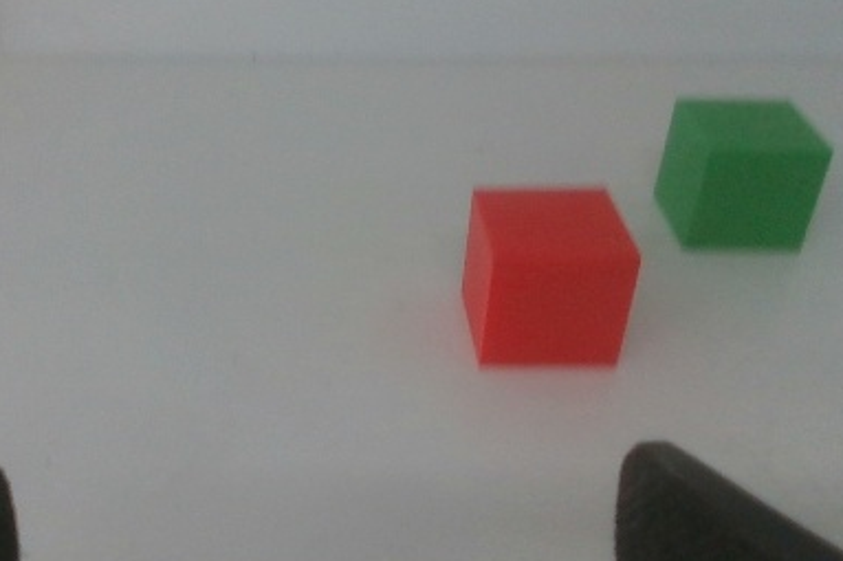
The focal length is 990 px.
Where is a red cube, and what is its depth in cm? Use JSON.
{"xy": [551, 251], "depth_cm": 34.0}
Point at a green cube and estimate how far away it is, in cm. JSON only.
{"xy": [747, 155], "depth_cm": 40.8}
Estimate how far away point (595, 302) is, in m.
0.35
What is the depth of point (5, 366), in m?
0.38
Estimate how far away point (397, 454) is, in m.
0.34
